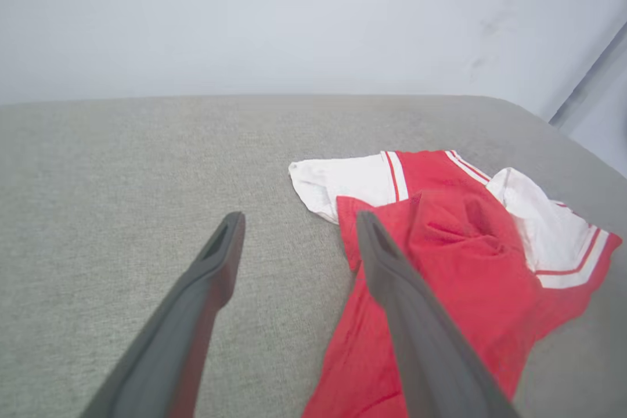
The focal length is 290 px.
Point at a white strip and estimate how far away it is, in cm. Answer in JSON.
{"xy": [458, 163], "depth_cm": 35.6}
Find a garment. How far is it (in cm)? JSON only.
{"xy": [432, 206], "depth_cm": 22.0}
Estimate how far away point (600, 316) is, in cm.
25.2
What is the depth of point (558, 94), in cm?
93.9
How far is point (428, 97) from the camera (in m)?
0.541
